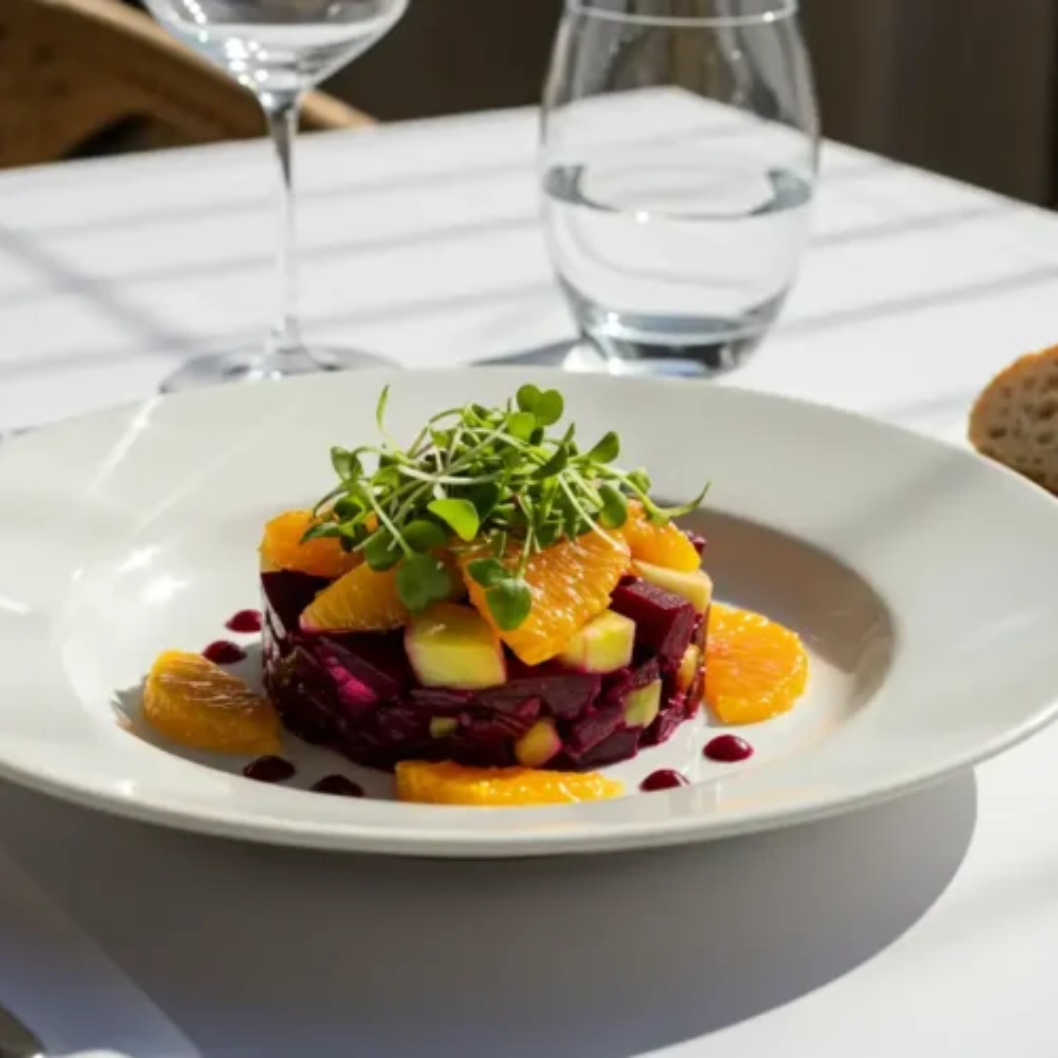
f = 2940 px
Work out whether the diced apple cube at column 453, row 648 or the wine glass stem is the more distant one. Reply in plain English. From the camera's viewpoint, the farther of the diced apple cube at column 453, row 648 and the wine glass stem is the wine glass stem.
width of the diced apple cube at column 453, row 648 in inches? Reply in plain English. A grasp on the diced apple cube at column 453, row 648 requires a jaw opening of about 0.7 in.
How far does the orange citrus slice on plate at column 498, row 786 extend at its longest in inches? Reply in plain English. At full length, the orange citrus slice on plate at column 498, row 786 measures close to 1.8 in.
